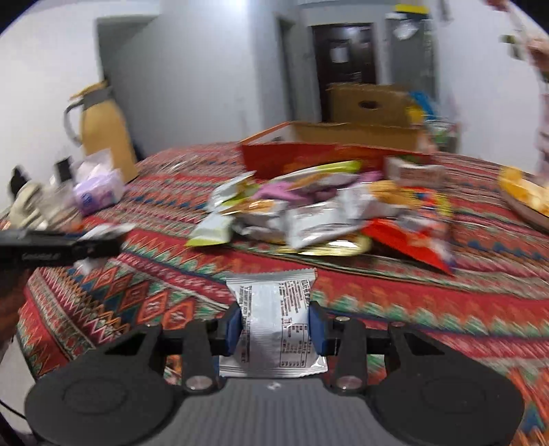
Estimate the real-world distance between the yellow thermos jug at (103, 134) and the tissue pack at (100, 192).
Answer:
195mm
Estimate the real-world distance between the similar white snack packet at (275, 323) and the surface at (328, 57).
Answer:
4932mm
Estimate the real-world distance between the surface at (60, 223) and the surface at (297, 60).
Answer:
4258mm
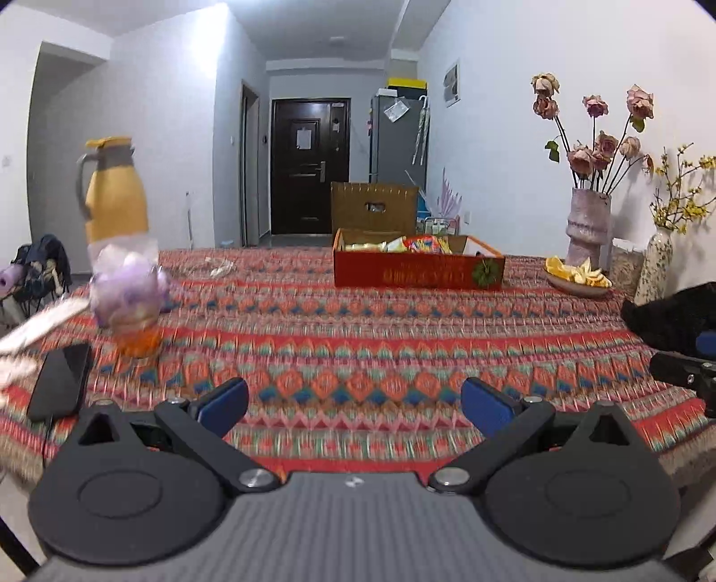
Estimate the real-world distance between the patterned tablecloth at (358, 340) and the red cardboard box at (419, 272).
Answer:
231mm
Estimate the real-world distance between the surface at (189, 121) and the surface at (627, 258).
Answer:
3139mm
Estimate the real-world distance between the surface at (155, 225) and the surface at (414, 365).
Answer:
3135mm
